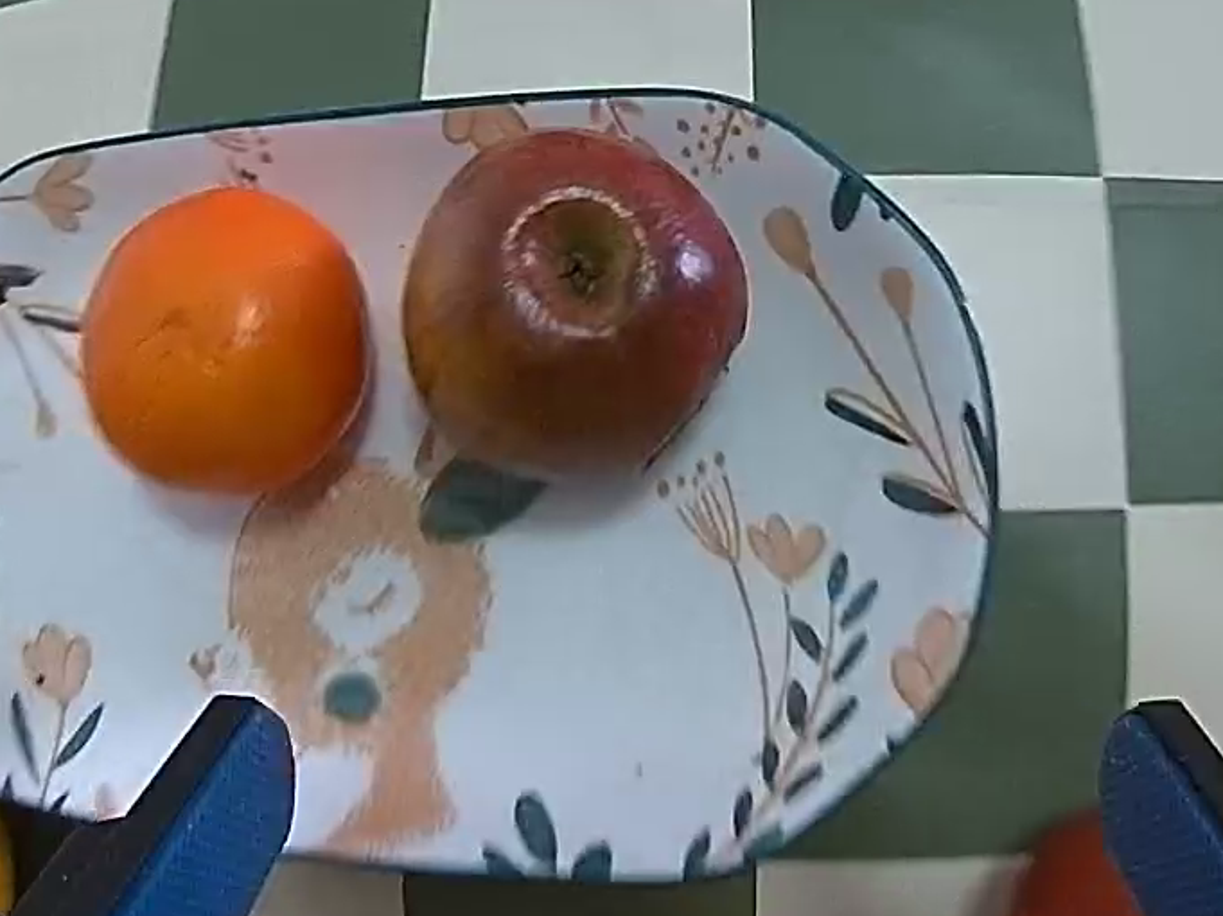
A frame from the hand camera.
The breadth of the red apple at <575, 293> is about 6 centimeters.
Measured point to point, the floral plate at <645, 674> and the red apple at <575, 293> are 9 centimeters apart.
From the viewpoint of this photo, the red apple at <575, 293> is 18 centimeters away.
